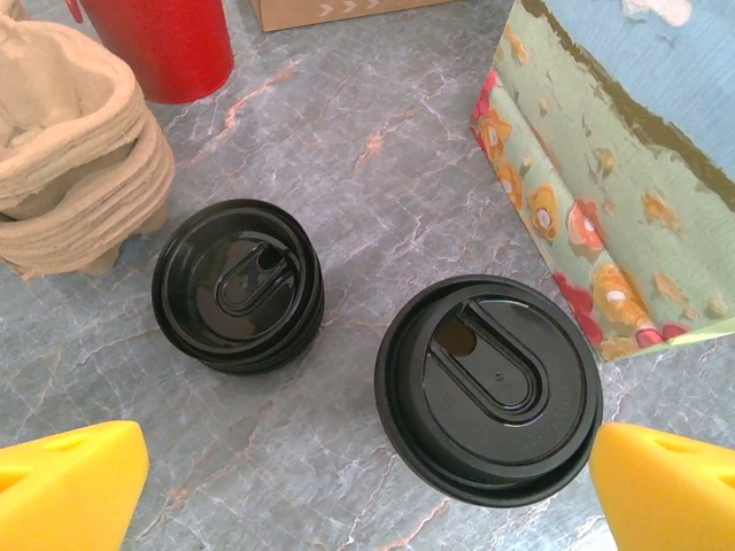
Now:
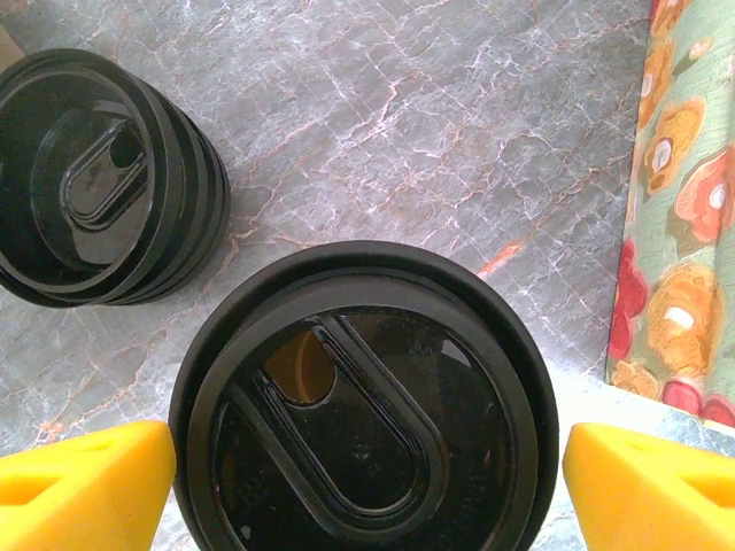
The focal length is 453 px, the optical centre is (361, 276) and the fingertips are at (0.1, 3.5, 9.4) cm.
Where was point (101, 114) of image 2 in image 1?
[244, 239]
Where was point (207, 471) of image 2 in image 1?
[423, 395]
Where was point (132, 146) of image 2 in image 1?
[275, 256]
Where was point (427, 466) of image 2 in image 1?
[537, 377]
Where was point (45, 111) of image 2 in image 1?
[207, 239]
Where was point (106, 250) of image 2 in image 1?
[250, 328]
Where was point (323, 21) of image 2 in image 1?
[365, 183]
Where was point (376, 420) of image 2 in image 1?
[502, 359]
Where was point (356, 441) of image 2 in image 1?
[495, 371]
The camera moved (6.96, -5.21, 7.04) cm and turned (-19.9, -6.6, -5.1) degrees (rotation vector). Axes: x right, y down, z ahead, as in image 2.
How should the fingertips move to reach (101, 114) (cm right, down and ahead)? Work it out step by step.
Match in image 1: (244, 239)
Lens distortion: small
With the camera's turn undone = (244, 239) rotated by (19.9, 6.6, 5.1) degrees = (301, 63)
Shift in x = 301 - 101 = 200 px
Pixels from centre = 301 - 361 = -60 px
Depth = (focal length × move right - pixels from centre × move ahead) / shift = (453 × 6.96 - (-60) × 7.04) / 200 = (3152.88 - (-422.4)) / 200 = 3575.28 / 200 = 17.9 cm
Right of the camera ≈ -10.4 cm
Down from the camera ≈ -6.5 cm
From the fingertips = (right, down, depth) - fingertips = (-10.4, -6.5, 17.9) - (0.1, 3.5, 9.4) = (-10.5, -10.0, 8.5) cm
Between the fingers? no
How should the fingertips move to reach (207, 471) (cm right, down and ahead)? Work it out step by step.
Match in image 1: (423, 395)
Lens distortion: small
With the camera's turn undone = (423, 395) rotated by (19.9, 6.6, 5.1) degrees = (471, 243)
Shift in x = 471 - 207 = 264 px
Pixels from centre = 471 - 361 = 110 px
Depth = (focal length × move right - pixels from centre × move ahead) / shift = (453 × 6.96 - 110 × 7.04) / 264 = (3152.88 - 774.4) / 264 = 2378.48 / 264 = 9.0 cm
Right of the camera = (x - centre x) × depth / focal length = (207 - 361) × 9.0 / 453 = -3.1 cm
Down from the camera = (y - centre y) × depth / focal length = (471 - 276) × 9.0 / 453 = 3.9 cm
From the fingertips = (right, down, depth) - fingertips = (-3.1, 3.9, 9.0) - (0.1, 3.5, 9.4) = (-3.2, 0.4, -0.4) cm
Between the fingers? maybe
